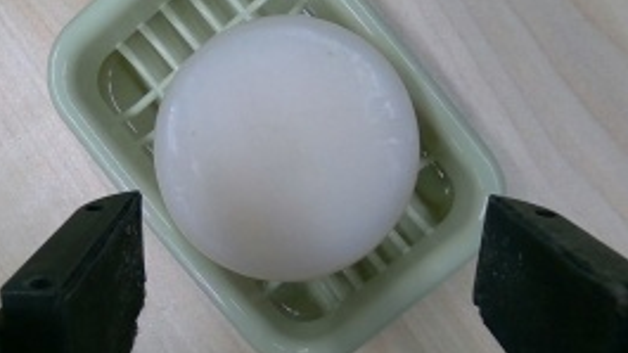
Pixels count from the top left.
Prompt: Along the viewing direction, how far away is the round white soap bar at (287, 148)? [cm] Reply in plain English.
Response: The estimated depth of the round white soap bar at (287, 148) from the camera is 11.7cm.

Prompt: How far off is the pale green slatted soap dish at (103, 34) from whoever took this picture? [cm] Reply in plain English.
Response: Looking through the camera, the pale green slatted soap dish at (103, 34) is about 14.5cm away.

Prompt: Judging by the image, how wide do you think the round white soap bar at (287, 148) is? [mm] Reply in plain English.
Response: For the round white soap bar at (287, 148), the width is 61mm.

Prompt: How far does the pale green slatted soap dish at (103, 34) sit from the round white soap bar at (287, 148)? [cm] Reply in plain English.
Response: distance from the round white soap bar at (287, 148) to the pale green slatted soap dish at (103, 34) is roughly 6.7cm

